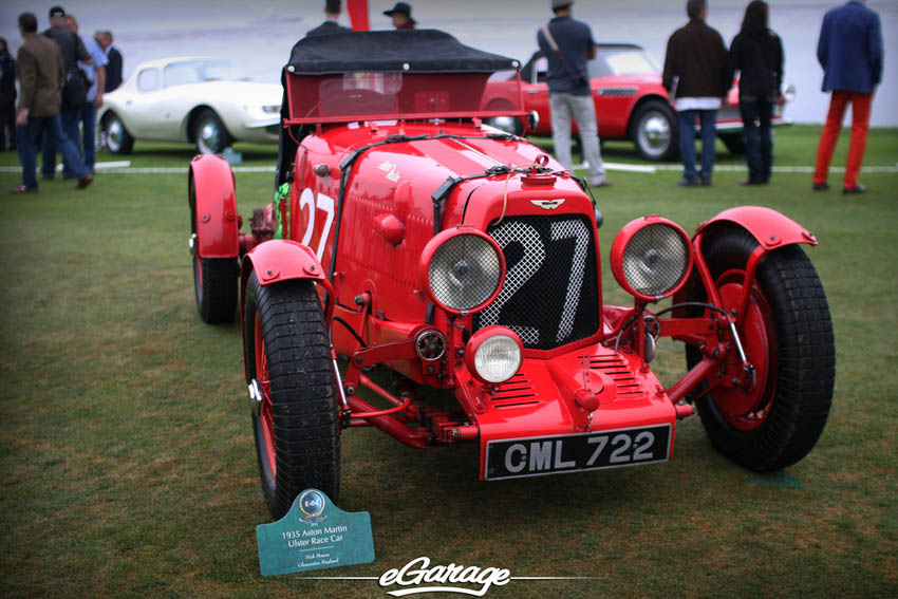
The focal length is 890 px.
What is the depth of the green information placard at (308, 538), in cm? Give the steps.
Opposite edges: (255, 532), (372, 532)
Real span: about 36.5 cm
Span in the image = 372 - 255 = 117 px
Distance = focal length * real span / span in the image = 890 * 36.5 / 117 = 277.6 cm
